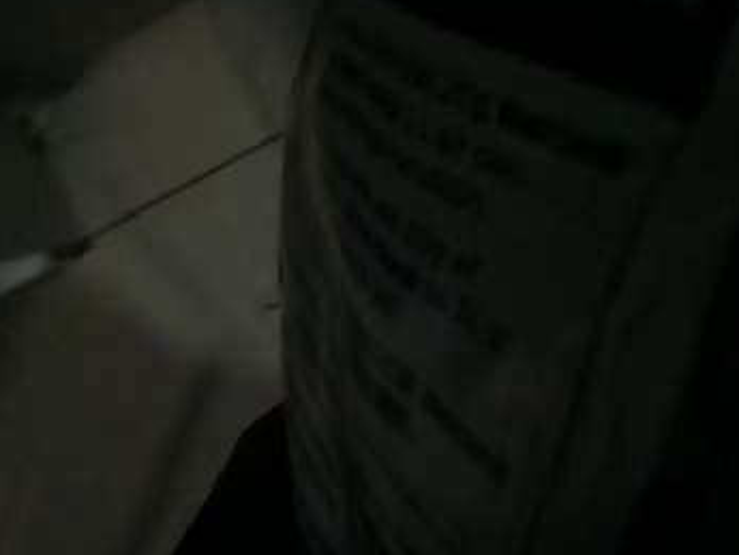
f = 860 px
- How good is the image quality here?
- Very dark and blurry
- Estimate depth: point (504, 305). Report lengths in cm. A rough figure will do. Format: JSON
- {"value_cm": 7}
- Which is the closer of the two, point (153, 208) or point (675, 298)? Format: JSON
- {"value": "point (675, 298)"}
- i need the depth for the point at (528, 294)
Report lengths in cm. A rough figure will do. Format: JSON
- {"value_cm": 7}
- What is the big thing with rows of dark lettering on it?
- A printed packet or container
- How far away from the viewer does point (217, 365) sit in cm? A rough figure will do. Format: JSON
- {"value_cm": 73}
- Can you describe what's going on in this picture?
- A packet or container with blurred lines of dark print on its pale surface fills much of the view. To its left, a thin dark line runs across a paler area, with a light-coloured piece at the far left end. Very little else can be made out.
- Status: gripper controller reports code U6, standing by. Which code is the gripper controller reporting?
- The gripper controller is reporting code U6.
